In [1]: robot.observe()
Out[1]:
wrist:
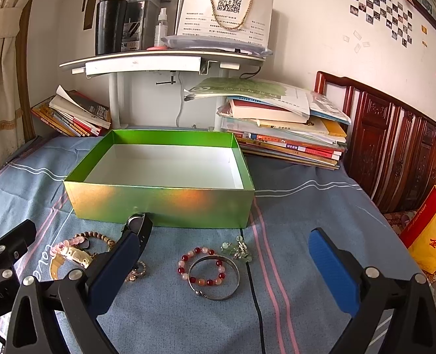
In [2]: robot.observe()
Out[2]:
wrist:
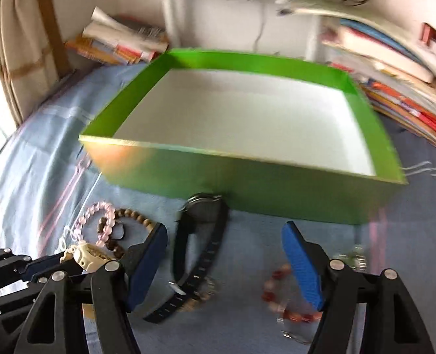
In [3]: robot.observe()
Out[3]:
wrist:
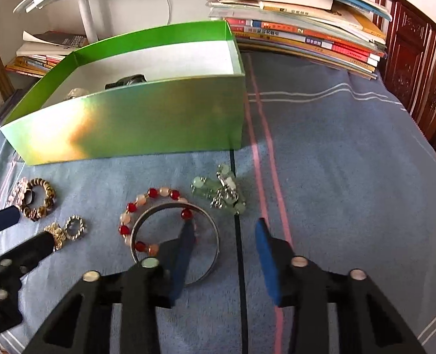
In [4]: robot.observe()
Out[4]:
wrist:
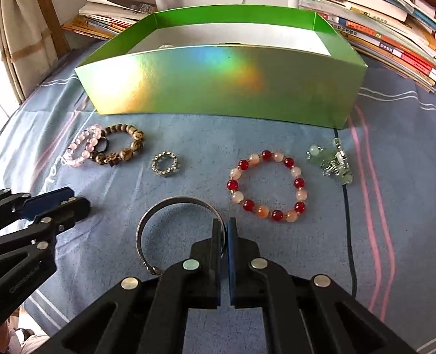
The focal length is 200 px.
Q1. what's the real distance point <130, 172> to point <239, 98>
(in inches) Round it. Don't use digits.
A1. four inches

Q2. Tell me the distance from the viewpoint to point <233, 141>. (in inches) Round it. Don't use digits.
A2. seven inches

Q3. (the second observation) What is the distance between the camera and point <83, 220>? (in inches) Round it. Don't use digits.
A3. seven inches

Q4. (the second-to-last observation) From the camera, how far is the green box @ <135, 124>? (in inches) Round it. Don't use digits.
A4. six inches

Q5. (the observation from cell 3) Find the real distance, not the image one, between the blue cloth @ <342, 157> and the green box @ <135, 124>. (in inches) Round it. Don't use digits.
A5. seven inches

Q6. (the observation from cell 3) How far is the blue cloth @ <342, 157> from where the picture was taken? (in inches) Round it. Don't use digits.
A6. seven inches

